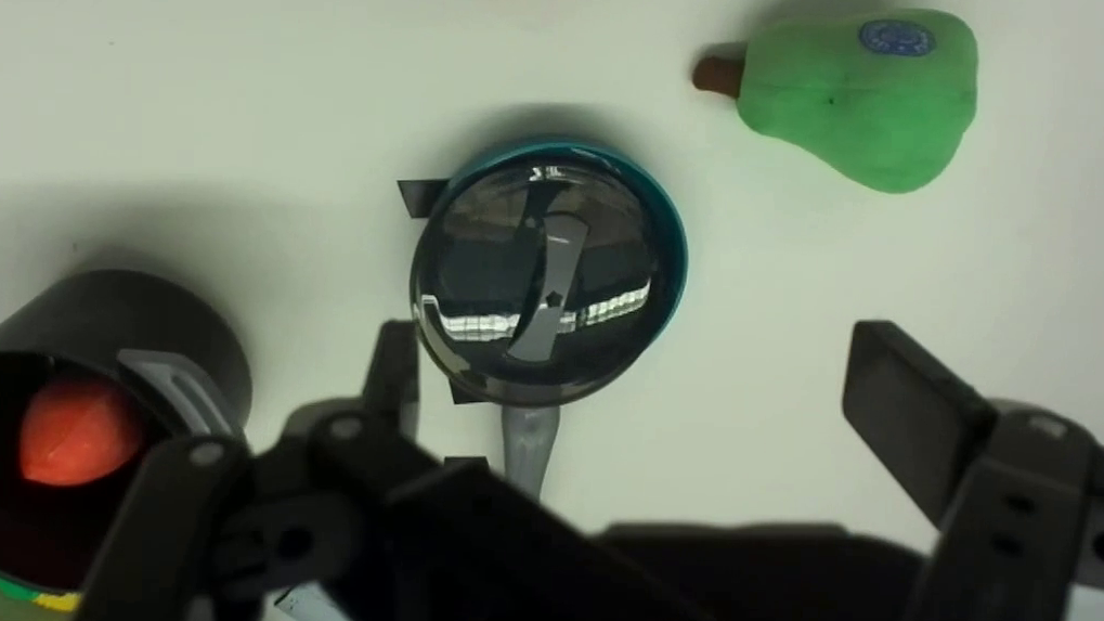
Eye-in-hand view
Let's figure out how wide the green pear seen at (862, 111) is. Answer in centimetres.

About 5.7 cm.

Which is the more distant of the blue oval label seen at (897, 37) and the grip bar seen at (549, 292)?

The grip bar.

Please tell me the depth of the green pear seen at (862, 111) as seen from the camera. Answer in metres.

About 0.285 m.

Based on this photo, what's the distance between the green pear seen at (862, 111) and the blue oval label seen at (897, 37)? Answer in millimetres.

About 28 mm.

